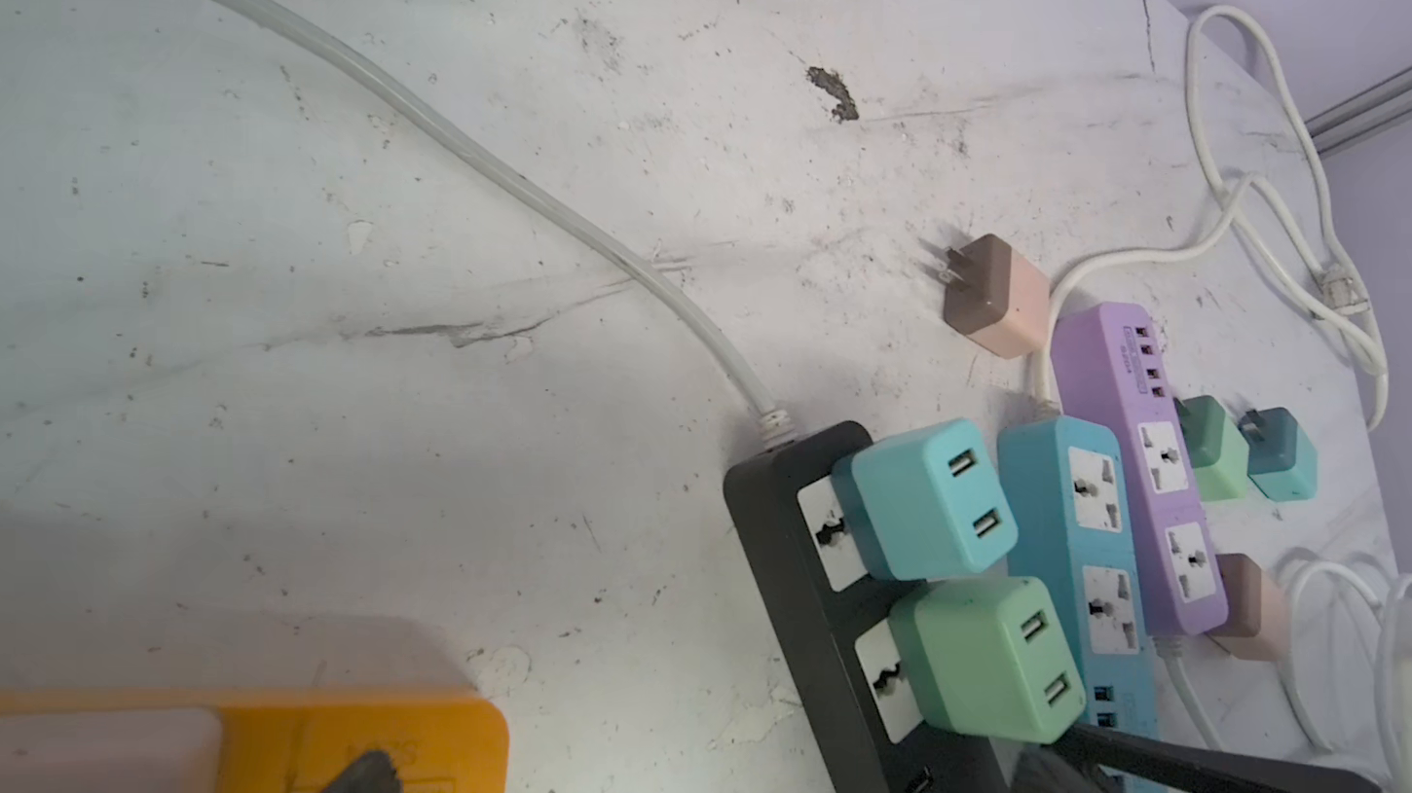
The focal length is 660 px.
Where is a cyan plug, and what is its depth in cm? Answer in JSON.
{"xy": [916, 490], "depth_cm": 19.3}
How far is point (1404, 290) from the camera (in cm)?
61.4
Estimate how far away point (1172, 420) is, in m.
0.347
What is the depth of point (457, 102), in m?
0.224
